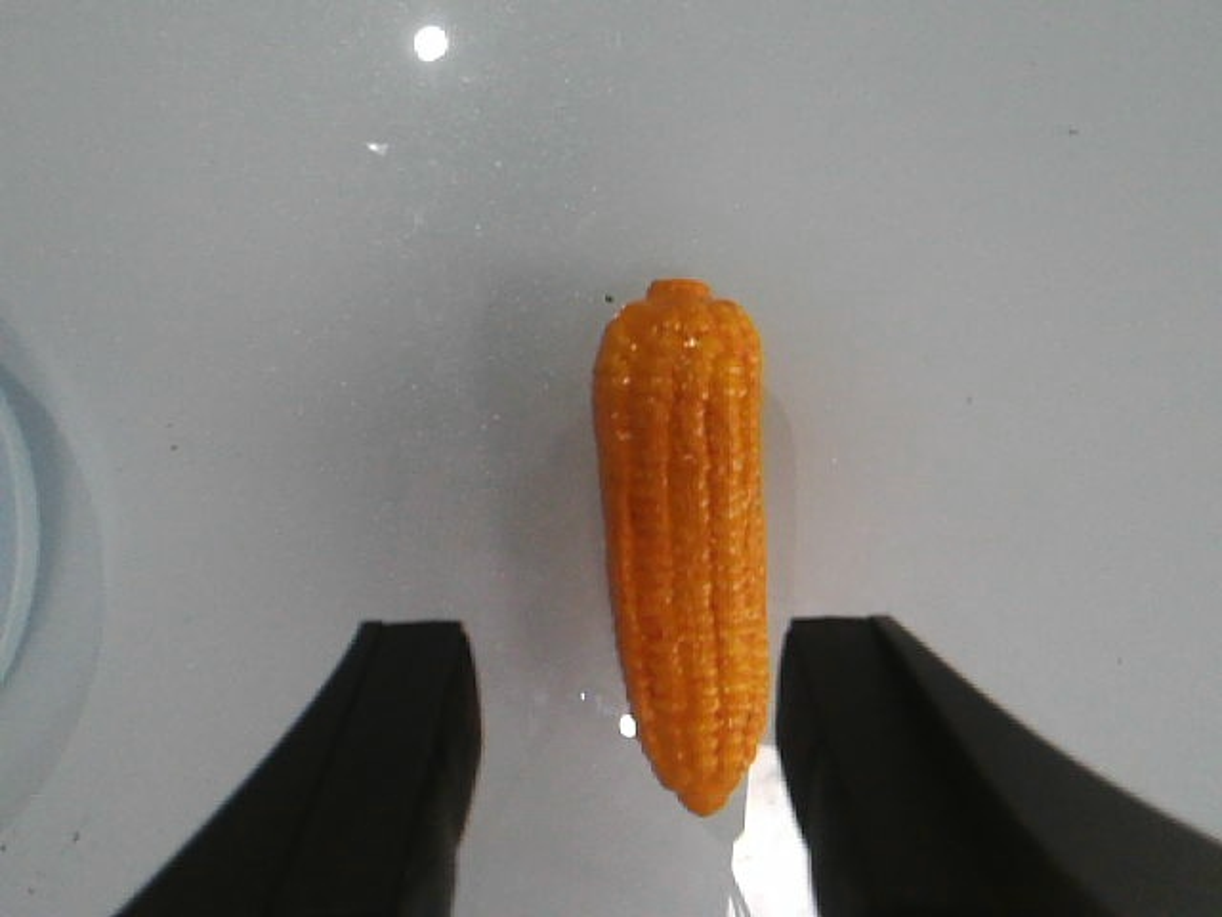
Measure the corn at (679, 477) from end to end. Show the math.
True span ≈ 14.1 cm
Edge pixels: (675, 279), (688, 806)
Span in the image = √((688 - 675)² + (806 - 279)²) = 527 px
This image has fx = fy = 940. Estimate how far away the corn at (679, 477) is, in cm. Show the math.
Distance from the camera = focal length · true span / span in the image = 940 · 14.1 / 527 = 25.1 cm
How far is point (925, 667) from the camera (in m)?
0.099
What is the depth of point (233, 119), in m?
0.304
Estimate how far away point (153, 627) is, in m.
0.290
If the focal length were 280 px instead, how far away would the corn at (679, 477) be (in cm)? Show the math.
Distance from the camera = focal length · true span / span in the image = 280 · 14.1 / 527 = 7.5 cm
